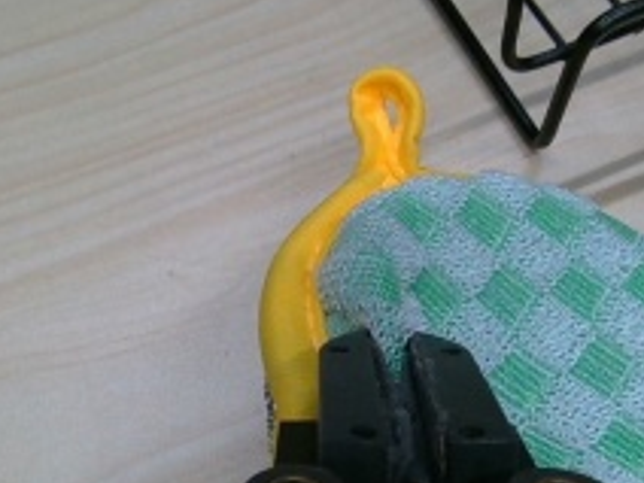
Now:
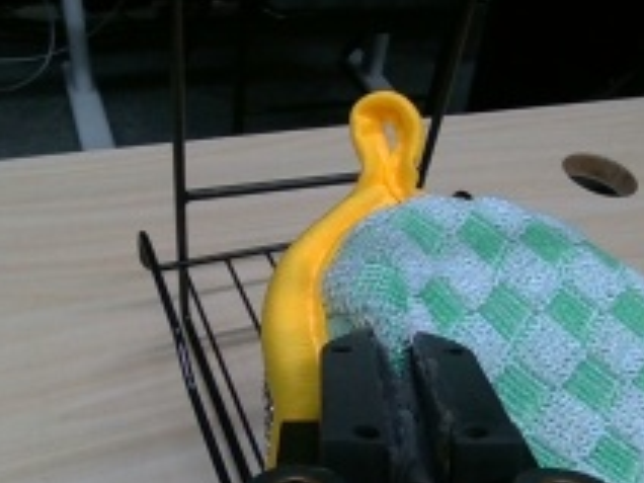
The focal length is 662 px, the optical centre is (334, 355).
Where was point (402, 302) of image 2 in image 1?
moved
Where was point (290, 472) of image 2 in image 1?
on the gripper
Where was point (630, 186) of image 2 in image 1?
out of view
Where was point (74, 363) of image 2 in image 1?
out of view
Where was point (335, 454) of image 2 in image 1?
on the gripper
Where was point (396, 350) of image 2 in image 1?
moved
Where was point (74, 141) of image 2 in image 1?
out of view
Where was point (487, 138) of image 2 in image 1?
out of view
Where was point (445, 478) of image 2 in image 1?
on the gripper
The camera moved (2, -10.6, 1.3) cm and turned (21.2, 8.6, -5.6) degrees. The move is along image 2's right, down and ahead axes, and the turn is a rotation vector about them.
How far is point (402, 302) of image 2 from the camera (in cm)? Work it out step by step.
Same point in image 1: it moved, so can't triangulate
Depth by eye: about 13.6 cm
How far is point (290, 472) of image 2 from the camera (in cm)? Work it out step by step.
Same point in image 1: it moves with the camera, so can't triangulate
Depth by eye: about 7.5 cm
